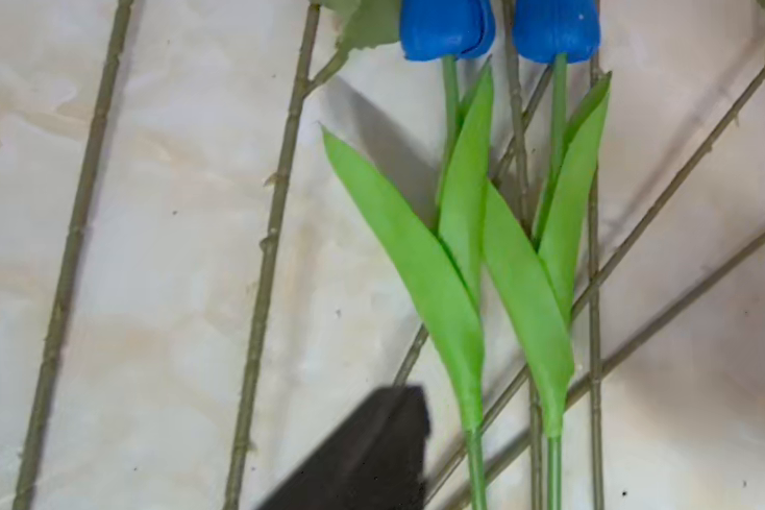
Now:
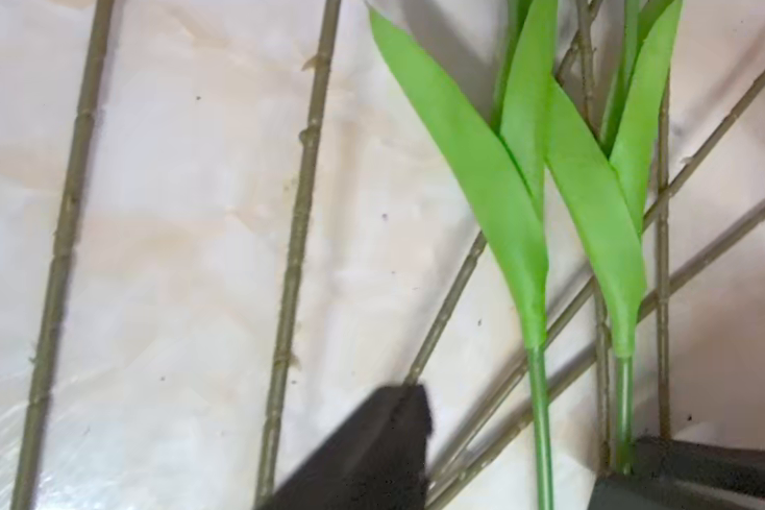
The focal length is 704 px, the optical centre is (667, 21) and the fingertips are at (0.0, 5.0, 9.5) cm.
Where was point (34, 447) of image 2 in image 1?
out of view
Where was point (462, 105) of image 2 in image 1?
[403, 211]
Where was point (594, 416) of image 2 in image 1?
[529, 495]
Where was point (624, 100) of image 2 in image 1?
[552, 198]
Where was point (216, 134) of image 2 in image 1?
[188, 244]
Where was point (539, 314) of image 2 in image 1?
[476, 399]
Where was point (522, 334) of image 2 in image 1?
[461, 418]
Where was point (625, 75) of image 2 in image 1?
[553, 176]
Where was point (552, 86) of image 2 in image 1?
[487, 188]
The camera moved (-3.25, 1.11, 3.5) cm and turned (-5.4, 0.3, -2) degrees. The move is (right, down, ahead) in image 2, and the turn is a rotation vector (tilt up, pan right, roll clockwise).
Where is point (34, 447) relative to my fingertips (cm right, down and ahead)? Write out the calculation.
Same point in image 1: out of view, so can't triangulate
Depth by eye ≈ 18.5 cm
Right of the camera ≈ -16.7 cm
Down from the camera ≈ 10.5 cm
Offset = (right, down, depth) - fingertips = (-16.7, 10.5, 18.5) - (0.0, 5.0, 9.5) = (-16.7, 5.5, 9.0) cm
Between the fingers? no
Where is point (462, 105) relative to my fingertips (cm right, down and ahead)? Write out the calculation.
Same point in image 1: (403, 211)
Lens distortion: small
With the camera's turn undone = (403, 211) rotated by (5.4, -0.3, 2) degrees = (399, 133)
Shift in x = 399 - 462 = -63 px
Pixels from centre = 399 - 667 = -268 px
Depth = (focal length × move right - pixels from centre × move ahead) / shift = (704 × (-3.25) - (-268) × 3.5) / (-63) = (-2288 - (-938)) / (-63) = -1350 / (-63) = 21.4 cm
Right of the camera ≈ -6.3 cm
Down from the camera ≈ 2.4 cm
Offset = (right, down, depth) - fingertips = (-6.3, 2.4, 21.4) - (0.0, 5.0, 9.5) = (-6.3, -2.6, 11.9) cm
Between the fingers? no
